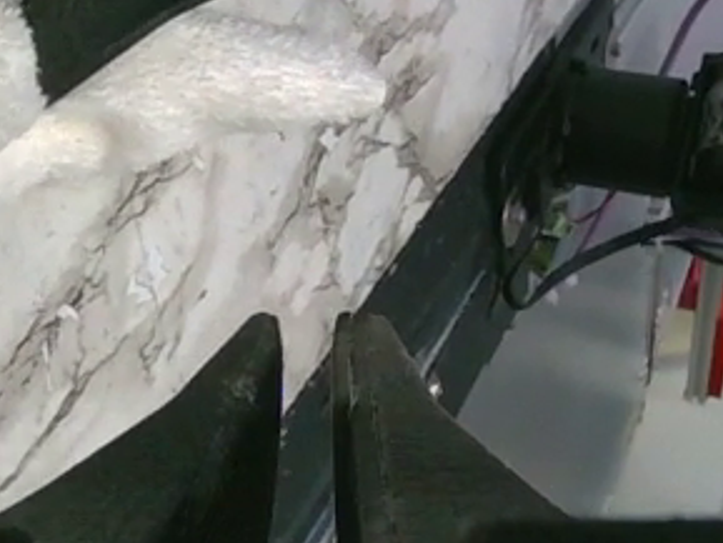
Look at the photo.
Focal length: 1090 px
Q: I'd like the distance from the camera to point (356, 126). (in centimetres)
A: 35.3 centimetres.
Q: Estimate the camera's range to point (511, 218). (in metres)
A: 0.505 metres.
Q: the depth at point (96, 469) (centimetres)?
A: 9.2 centimetres.
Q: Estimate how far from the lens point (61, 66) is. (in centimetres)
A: 18.2 centimetres.
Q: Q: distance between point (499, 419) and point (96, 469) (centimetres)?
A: 49.4 centimetres.
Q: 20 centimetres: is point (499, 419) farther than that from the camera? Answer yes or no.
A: Yes.
